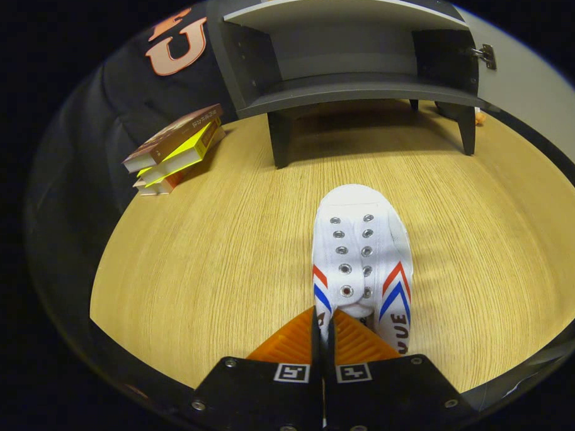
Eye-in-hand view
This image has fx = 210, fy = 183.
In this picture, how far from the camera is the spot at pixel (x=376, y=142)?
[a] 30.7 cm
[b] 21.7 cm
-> a
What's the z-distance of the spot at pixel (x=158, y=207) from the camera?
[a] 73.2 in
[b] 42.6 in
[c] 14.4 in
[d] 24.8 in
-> c
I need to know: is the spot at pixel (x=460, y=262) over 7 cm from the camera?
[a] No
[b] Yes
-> b
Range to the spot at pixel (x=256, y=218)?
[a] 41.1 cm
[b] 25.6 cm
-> b
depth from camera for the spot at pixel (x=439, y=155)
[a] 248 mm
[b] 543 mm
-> a
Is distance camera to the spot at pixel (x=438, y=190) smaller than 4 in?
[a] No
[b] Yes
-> a
